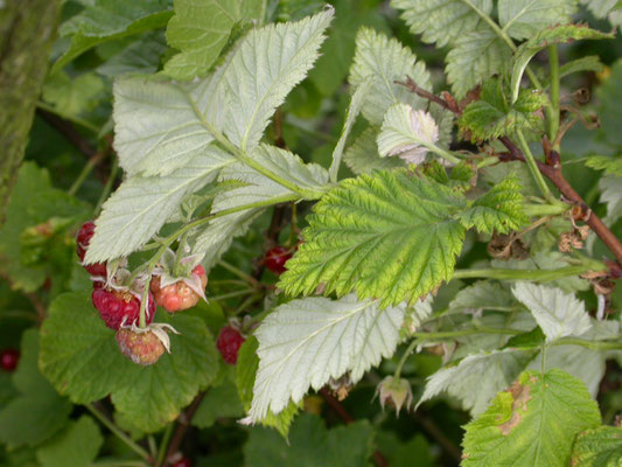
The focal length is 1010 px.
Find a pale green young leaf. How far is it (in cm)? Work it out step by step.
Location: (379, 238)
Edges: (281, 276), (463, 208)
Size in the image = √((463 − 281)² + (276 − 208)²) = 194 px
Real size ≈ 5.8 cm
Distance from the camera = focal length × real size ÷ size in the image = 1010 × 5.8 ÷ 194 = 30.2 cm
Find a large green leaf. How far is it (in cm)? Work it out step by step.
Location: (117, 375)
Edges: (42, 342), (208, 384)
Size in the image = √((208 − 42)² + (384 − 342)²) = 171 px
Real size ≈ 6.6 cm
Distance from the camera = focal length × real size ÷ size in the image = 1010 × 6.6 ÷ 171 = 39.0 cm
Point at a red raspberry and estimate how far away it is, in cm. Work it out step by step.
Location: (120, 307)
Edges: (92, 300), (153, 314)
Size in the image = √((153 − 92)² + (314 − 300)²) = 63 px
Real size ≈ 1.8 cm
Distance from the camera = focal length × real size ÷ size in the image = 1010 × 1.8 ÷ 63 = 28.9 cm
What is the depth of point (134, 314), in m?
0.301
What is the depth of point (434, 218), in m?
0.304
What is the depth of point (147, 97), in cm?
28.6
